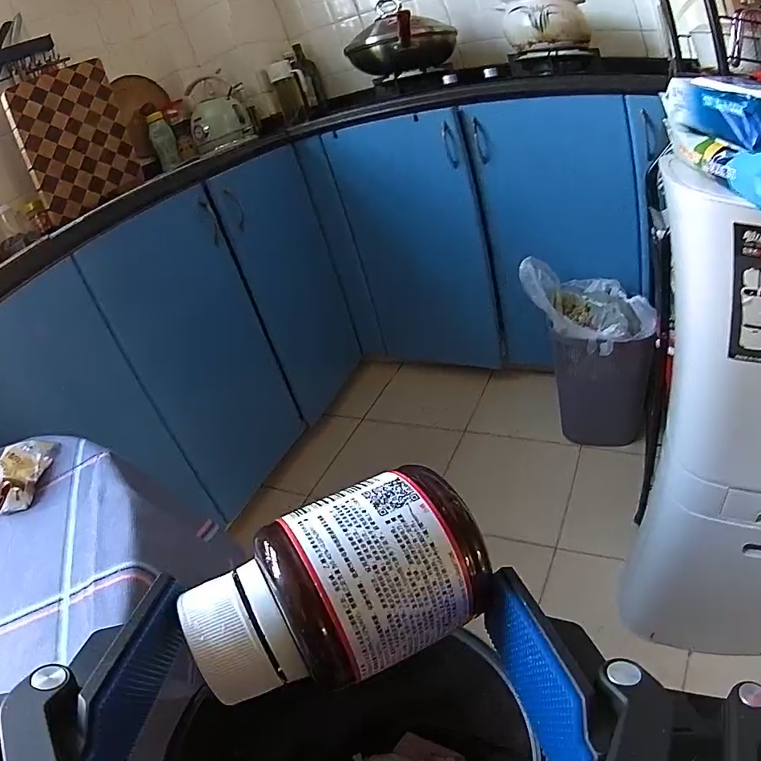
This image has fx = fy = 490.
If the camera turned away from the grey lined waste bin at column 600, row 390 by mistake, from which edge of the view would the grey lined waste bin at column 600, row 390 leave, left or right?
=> right
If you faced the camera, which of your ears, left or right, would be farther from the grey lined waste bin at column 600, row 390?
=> right
